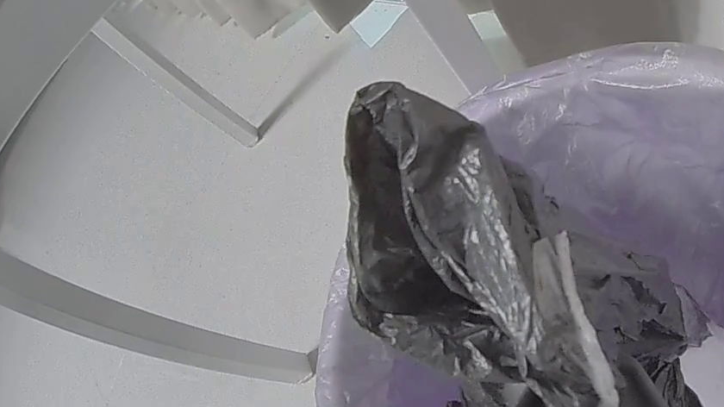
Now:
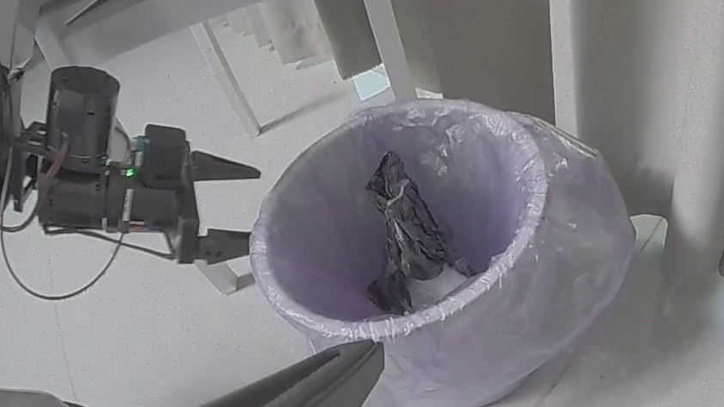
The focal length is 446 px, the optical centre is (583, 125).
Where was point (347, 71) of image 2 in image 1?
[339, 18]
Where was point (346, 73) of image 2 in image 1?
[337, 22]
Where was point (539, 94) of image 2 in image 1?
out of view
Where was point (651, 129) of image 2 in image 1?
out of view
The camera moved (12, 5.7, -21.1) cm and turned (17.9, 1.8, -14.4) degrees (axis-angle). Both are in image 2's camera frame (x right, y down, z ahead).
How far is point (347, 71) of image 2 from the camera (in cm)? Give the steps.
In image 1: (339, 18)
Lens distortion: too large to triangulate
Depth by eye ≈ 84.1 cm
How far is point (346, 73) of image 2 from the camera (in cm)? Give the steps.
In image 1: (337, 22)
Lens distortion: too large to triangulate
Depth by eye ≈ 84.3 cm
